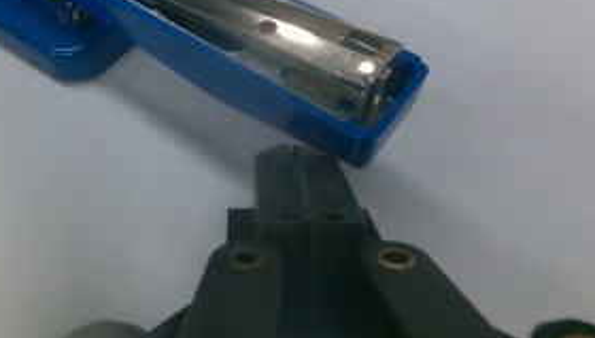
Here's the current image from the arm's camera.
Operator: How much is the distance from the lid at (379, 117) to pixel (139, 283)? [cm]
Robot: Somewhere around 6.5 centimeters.
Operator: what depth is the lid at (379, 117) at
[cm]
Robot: It's roughly 9.0 centimeters from the lens.
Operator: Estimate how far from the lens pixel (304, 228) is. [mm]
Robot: Looks like 74 millimeters.
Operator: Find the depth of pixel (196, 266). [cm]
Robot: I'd estimate 10.7 centimeters.
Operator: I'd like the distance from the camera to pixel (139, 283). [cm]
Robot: It's roughly 10.4 centimeters from the lens.
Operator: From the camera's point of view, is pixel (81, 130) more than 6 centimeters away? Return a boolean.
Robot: True
